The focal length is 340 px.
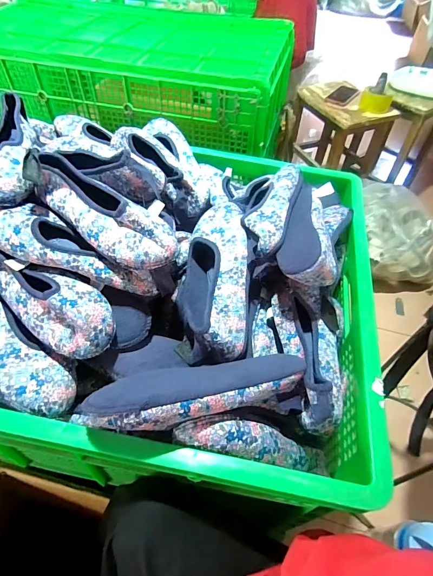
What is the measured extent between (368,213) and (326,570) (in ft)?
3.64

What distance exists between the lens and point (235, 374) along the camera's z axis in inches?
16.40

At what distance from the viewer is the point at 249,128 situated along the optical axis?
2.918 ft

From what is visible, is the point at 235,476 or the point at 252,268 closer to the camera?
the point at 235,476

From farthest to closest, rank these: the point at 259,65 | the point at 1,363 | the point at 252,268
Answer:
1. the point at 259,65
2. the point at 252,268
3. the point at 1,363

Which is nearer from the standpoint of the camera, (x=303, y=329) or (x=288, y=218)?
(x=303, y=329)

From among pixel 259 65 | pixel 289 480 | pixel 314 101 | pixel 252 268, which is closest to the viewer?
pixel 289 480

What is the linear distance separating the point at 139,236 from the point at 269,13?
1382 mm

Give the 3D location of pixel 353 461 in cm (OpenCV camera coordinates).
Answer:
(17.7, 22.5, 44.2)

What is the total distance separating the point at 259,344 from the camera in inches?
21.15

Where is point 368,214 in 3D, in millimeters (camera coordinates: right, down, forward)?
(528, -257, 1188)

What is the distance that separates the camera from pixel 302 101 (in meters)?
1.28

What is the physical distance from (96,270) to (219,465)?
294 millimetres

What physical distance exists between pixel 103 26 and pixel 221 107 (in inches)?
22.17

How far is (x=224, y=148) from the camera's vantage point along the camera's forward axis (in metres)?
0.95

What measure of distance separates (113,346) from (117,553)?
24.3cm

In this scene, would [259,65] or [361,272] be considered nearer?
[361,272]

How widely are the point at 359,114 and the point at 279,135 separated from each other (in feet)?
1.05

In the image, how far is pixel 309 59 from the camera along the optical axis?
1.45 metres

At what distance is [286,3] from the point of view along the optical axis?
4.237 feet

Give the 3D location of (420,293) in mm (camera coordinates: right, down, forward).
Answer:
(694, 19, 1164)

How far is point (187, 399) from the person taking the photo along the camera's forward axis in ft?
1.20

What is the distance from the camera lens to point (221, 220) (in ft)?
1.83
